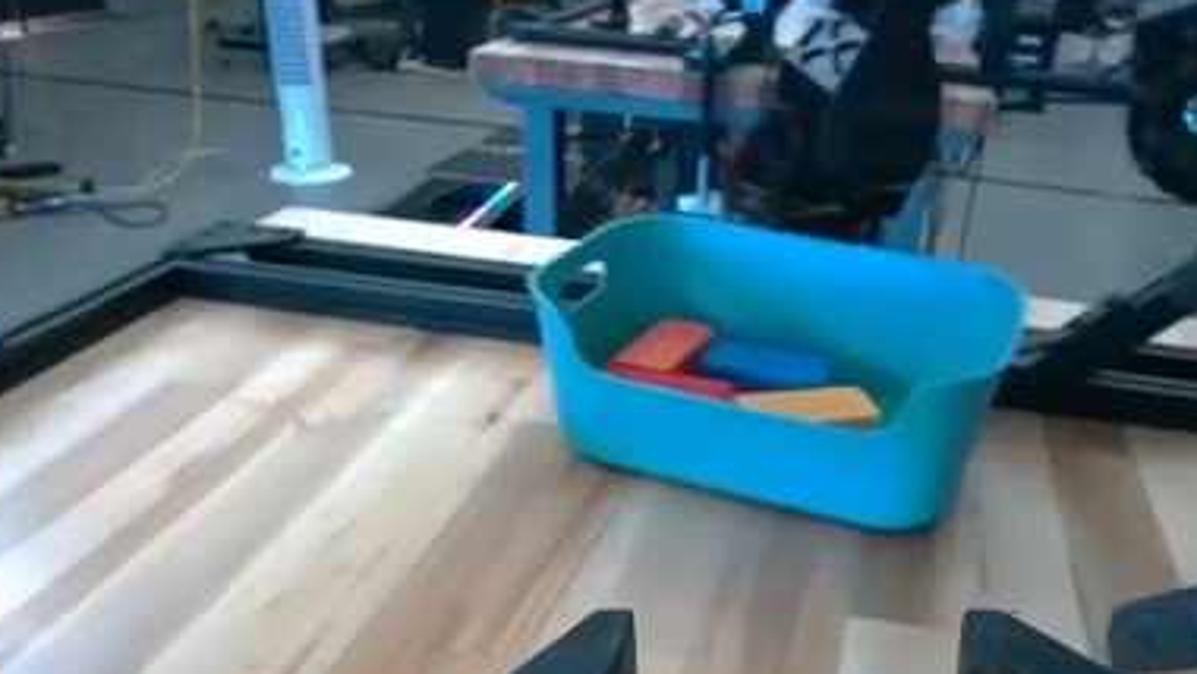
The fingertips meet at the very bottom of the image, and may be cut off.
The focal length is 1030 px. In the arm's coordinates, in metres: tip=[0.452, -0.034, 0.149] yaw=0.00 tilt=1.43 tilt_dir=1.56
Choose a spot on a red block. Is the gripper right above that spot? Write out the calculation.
Red block: pixel (663, 351)
Spot straight below the gripper: below the picture
Offset right in the picture ≈ -0.029 m
Offset up in the picture ≈ 0.382 m
Picture right, in the arm's axes = (cos(yaw), sin(yaw)) = (cos(0.00), sin(0.00)) = (1.000, 0.000)
Picture up, in the arm's axes = (-sin(yaw), cos(yaw)) = (0.000, 1.000)
Move = offset right × picture right + offset up × picture up = -0.029 × (1.000, 0.000) + 0.382 × (0.000, 1.000) = (-0.029, 0.382) m
Target = tip + move = (0.452, -0.034) + (-0.029, 0.382) = (0.423, 0.348) m
Length of the move = √((-0.029)² + 0.382²) = 0.383 m
Lined up (within 0.02 m)? 0.383 ≥ 0.02, so no
